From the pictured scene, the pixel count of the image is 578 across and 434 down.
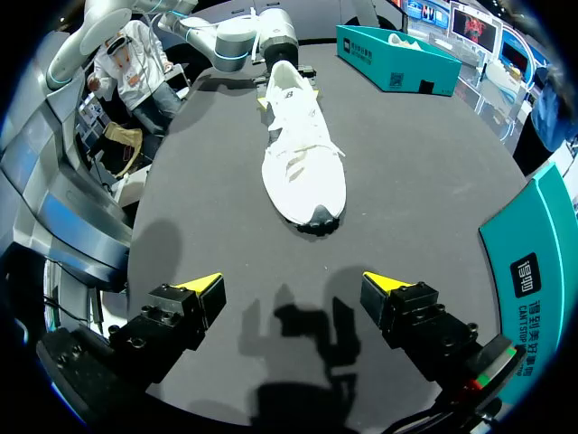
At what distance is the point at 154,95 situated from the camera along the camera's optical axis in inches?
36.94

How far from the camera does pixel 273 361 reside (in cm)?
16.8

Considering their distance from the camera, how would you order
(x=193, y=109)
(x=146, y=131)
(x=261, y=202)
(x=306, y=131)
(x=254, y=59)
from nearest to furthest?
(x=306, y=131) → (x=261, y=202) → (x=254, y=59) → (x=193, y=109) → (x=146, y=131)

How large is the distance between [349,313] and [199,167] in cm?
34.8

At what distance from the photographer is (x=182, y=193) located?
0.309 metres

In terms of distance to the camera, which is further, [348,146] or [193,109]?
[193,109]

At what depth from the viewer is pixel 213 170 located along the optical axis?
1.062 ft

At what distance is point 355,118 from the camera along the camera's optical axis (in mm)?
345

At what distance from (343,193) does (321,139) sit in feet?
0.233

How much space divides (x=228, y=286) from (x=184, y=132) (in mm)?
409

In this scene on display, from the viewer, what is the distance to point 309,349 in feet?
0.564

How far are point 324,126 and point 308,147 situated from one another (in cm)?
5.4

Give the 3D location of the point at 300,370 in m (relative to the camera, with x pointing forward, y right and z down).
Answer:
(0.159, 0.008, 0.184)

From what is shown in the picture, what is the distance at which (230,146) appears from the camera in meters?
0.351

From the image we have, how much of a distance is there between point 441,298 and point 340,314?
0.451ft

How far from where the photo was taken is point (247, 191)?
0.288 m

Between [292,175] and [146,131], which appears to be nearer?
[292,175]

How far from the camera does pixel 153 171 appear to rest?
1.189 feet

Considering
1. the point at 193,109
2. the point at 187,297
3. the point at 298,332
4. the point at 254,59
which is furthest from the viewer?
the point at 193,109

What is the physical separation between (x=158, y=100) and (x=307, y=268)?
153.2 centimetres

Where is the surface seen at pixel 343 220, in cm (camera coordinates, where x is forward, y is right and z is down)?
(24.5, 6.6, 1.6)

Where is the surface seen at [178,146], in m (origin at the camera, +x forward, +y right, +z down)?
(0.390, -0.279, -0.151)

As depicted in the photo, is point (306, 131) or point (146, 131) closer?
point (306, 131)
